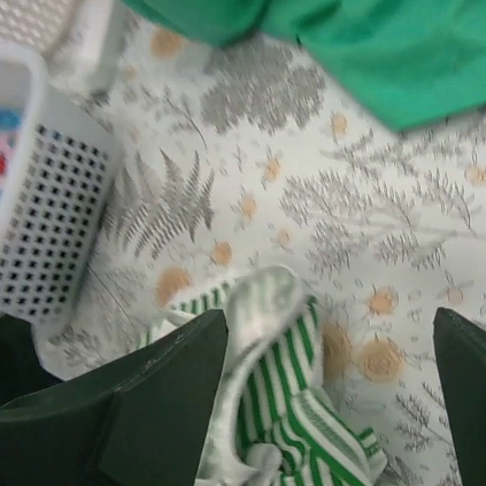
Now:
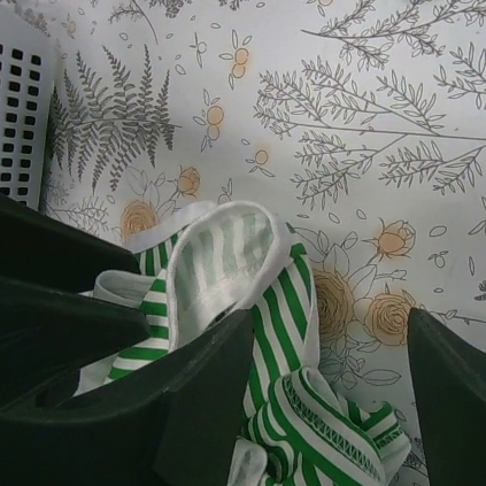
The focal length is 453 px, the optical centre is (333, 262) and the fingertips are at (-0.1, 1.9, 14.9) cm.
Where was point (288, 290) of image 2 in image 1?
[303, 331]
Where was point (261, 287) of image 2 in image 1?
[285, 325]
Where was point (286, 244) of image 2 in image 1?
[305, 294]
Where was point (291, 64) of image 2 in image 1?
[311, 174]
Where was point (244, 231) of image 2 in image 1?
[274, 285]
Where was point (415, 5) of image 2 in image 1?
[400, 143]
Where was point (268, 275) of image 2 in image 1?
[291, 316]
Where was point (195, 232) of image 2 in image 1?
[241, 286]
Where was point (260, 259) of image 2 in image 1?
[283, 305]
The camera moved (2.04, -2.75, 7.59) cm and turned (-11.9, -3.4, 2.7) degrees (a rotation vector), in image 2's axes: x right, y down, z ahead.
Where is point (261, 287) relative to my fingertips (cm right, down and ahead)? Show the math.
Same point in image 1: (285, 325)
Lens distortion: small
Without the rotation = (285, 325) rotated by (11.9, 3.4, -2.7) degrees = (313, 232)
Disparity in y = 232 − 287 = -55 px
Pixels from centre = 232 − 262 = -30 px
Depth = (focal length × move down − pixels from centre × move ahead) ÷ disparity = (453 × (-2.75) − (-30) × 7.59) ÷ (-55) = (-1245.75 − (-227.7)) ÷ (-55) = -1018.05 ÷ (-55) = 18.5 cm
Right of the camera = (x − centre x) × depth ÷ focal length = (261 − 333) × 18.5 ÷ 453 = -2.9 cm
Down from the camera = (y − centre y) × depth ÷ focal length = (287 − 262) × 18.5 ÷ 453 = 1.0 cm
From the fingertips = (right, down, depth) − fingertips = (-2.9, 1.0, 18.5) − (-0.1, 1.9, 14.9) = (-2.8, -0.9, 3.6) cm
Between the fingers? no
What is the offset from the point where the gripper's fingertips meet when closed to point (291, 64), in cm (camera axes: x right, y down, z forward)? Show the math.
Same point in image 1: (311, 174)
Lens distortion: small
Without the rotation = (311, 174) rotated by (11.9, 3.4, -2.7) degrees = (331, 72)
Disparity in x = 331 − 291 = 40 px
Pixels from centre = 331 − 333 = -2 px
Depth = (focal length × move right − pixels from centre × move ahead) ÷ disparity = (453 × 2.04 − (-2) × 7.59) ÷ 40 = (924.12 − (-15.18)) ÷ 40 = 939.3 ÷ 40 = 23.5 cm
Right of the camera = (x − centre x) × depth ÷ focal length = (291 − 333) × 23.5 ÷ 453 = -2.2 cm
Down from the camera = (y − centre y) × depth ÷ focal length = (64 − 262) × 23.5 ÷ 453 = -10.3 cm
From the fingertips = (right, down, depth) − fingertips = (-2.2, -10.3, 23.5) − (-0.1, 1.9, 14.9) = (-2.1, -12.2, 8.6) cm
Between the fingers? no
